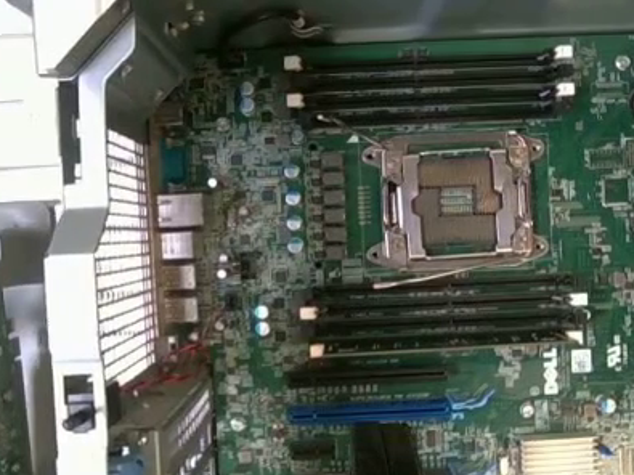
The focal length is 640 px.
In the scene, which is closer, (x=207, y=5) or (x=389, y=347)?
(x=207, y=5)

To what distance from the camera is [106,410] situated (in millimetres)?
211

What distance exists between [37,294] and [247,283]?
5.07 inches

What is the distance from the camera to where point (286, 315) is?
355 millimetres

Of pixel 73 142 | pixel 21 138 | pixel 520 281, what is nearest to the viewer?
pixel 73 142

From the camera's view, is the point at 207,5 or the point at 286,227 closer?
the point at 207,5

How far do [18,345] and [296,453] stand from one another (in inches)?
6.69

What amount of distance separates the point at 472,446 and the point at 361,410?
6.7cm

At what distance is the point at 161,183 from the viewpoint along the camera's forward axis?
0.343 m

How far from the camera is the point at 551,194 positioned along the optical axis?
35.2 cm

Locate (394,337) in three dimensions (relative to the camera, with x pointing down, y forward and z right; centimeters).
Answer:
(5.6, 35.1, 4.3)

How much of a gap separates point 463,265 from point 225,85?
16.6 cm

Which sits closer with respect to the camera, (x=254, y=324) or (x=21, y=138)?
(x=254, y=324)

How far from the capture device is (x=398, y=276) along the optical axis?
35.3cm

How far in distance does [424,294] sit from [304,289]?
6.7cm

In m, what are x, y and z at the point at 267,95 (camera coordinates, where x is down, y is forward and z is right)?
(-0.079, 0.356, -0.027)

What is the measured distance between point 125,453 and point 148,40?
0.158 meters

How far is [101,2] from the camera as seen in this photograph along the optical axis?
21.0cm

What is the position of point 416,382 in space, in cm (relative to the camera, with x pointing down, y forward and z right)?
(8.1, 34.9, 5.5)

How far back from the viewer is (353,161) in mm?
353

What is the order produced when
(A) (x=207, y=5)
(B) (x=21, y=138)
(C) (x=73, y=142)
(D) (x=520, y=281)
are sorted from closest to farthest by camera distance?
(C) (x=73, y=142)
(A) (x=207, y=5)
(D) (x=520, y=281)
(B) (x=21, y=138)

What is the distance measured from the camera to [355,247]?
0.353 meters

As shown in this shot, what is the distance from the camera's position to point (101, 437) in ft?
0.685
